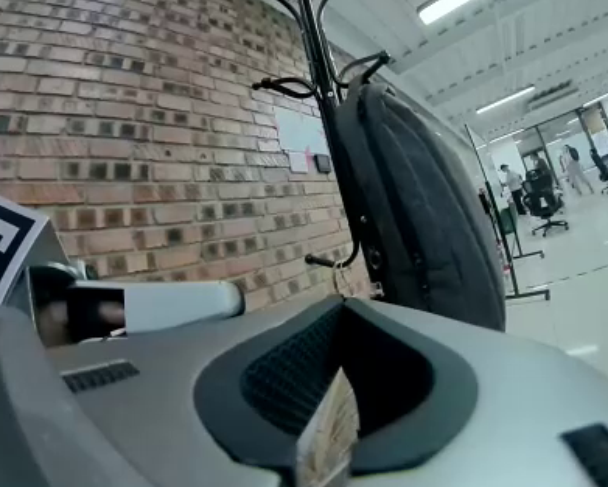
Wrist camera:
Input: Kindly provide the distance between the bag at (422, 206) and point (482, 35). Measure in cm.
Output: 311.0 centimeters
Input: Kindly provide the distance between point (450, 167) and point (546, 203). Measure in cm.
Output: 424.5 centimeters
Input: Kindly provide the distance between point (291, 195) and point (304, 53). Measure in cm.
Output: 89.5 centimeters
